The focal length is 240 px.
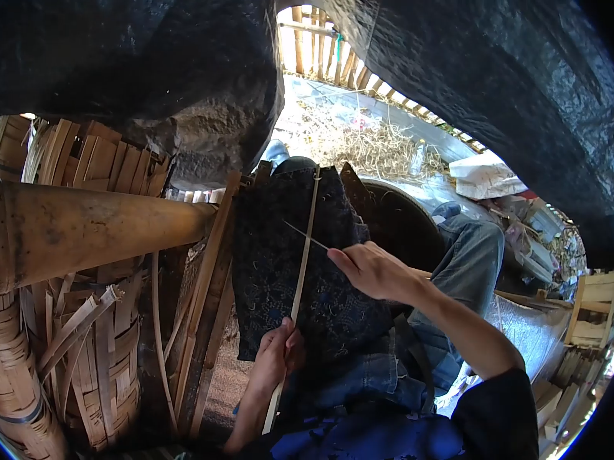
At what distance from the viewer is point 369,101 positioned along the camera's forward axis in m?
0.981

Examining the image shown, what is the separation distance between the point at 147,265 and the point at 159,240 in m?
0.233

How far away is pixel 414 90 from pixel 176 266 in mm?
769

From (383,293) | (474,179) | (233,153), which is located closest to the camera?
(383,293)

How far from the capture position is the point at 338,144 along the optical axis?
939mm

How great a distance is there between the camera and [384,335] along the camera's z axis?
0.380m

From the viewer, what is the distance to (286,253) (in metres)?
0.360

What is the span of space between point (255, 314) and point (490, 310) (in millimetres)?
614

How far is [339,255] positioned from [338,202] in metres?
0.111

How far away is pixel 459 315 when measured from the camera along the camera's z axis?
258mm

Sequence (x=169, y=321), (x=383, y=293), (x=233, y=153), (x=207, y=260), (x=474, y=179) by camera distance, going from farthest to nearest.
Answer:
1. (x=474, y=179)
2. (x=233, y=153)
3. (x=169, y=321)
4. (x=207, y=260)
5. (x=383, y=293)

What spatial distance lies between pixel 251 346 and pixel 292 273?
0.484 feet

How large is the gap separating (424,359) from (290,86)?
1154 millimetres

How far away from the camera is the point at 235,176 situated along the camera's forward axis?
42.6 cm

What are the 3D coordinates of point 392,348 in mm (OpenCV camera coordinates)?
(153, 207, 356)

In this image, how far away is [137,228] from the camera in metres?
0.210

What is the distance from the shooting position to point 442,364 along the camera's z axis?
31.6 cm

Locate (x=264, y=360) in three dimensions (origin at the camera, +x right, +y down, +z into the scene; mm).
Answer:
(-52, 173, 274)

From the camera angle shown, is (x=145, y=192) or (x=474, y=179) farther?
(x=474, y=179)

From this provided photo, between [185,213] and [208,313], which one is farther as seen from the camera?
[208,313]

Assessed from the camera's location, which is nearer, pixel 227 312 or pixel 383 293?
pixel 383 293

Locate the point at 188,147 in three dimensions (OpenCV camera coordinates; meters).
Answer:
(-0.361, -0.256, 0.629)

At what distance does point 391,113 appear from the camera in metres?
0.968
